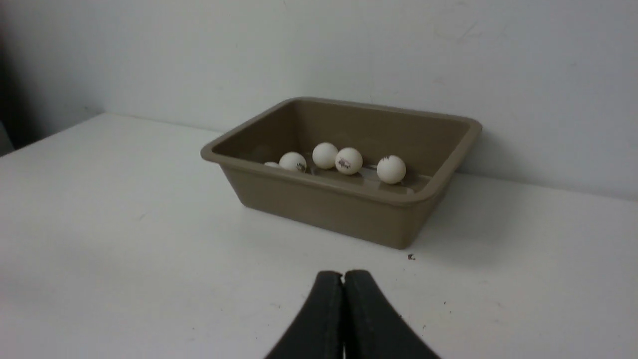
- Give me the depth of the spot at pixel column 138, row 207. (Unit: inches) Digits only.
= 25.0
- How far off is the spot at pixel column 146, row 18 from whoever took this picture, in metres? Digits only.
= 0.807
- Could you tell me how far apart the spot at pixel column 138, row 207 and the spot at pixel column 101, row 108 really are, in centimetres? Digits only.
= 47.4
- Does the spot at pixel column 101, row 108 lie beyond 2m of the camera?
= no
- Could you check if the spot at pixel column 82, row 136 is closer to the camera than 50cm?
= no
